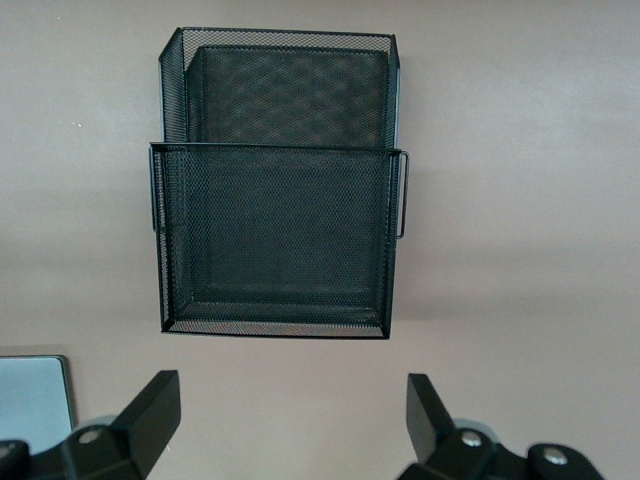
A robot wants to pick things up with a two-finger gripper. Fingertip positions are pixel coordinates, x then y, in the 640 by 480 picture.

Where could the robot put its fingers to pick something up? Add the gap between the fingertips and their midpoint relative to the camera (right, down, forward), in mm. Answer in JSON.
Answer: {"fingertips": [[260, 133], [274, 166]], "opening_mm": 37, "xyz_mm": [-59, -96, 409]}

